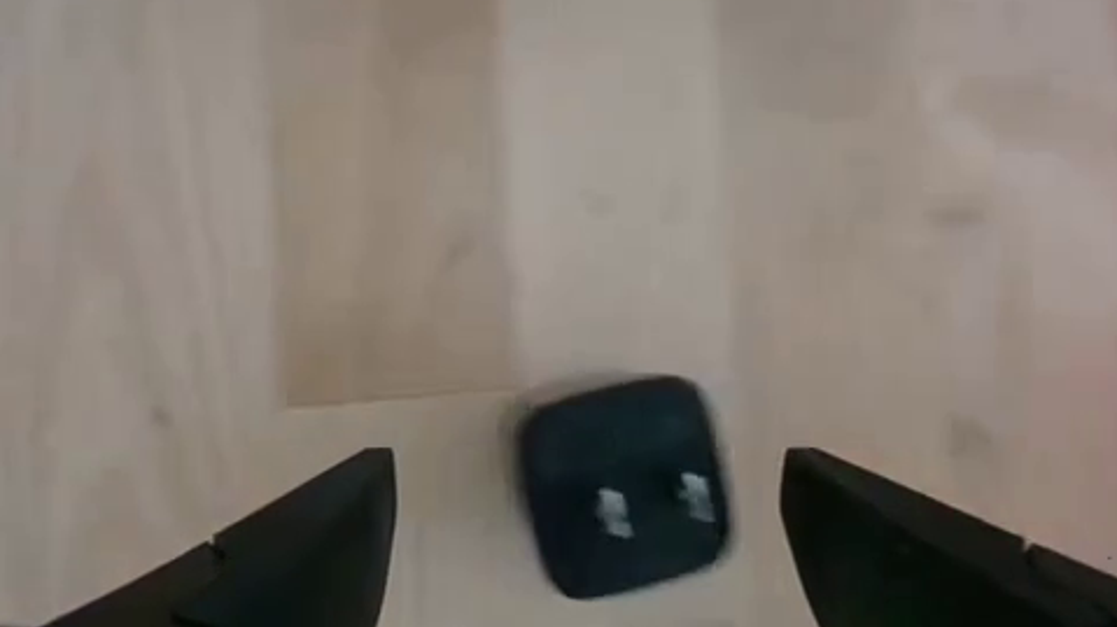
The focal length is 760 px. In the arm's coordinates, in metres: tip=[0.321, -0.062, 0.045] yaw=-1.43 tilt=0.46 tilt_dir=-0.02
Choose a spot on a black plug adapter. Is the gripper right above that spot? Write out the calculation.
Black plug adapter: pixel (621, 488)
Going straight down, the gripper lands at: (581, 475)
Error right in the image ≈ 0.007 m
Error up in the image ≈ -0.002 m
Image right, in the arm's axes = (cos(yaw), sin(yaw)) = (cos(-1.43), sin(-1.43)) = (0.140, -0.990)
Image up, in the arm's axes = (-sin(yaw), cos(yaw)) = (0.990, 0.140)
Move = error right · image right + error up · image up = 0.007 · (0.140, -0.990) + (-0.002) · (0.990, 0.140) = (-0.001, -0.007) m
New position = tip + move = (0.321, -0.062) + (-0.001, -0.007) = (0.320, -0.069) m
Distance to move = √((-0.001)² + (-0.007)²) = 0.007 m
Lined up (within 0.02 m)? 0.007 < 0.02, so yes
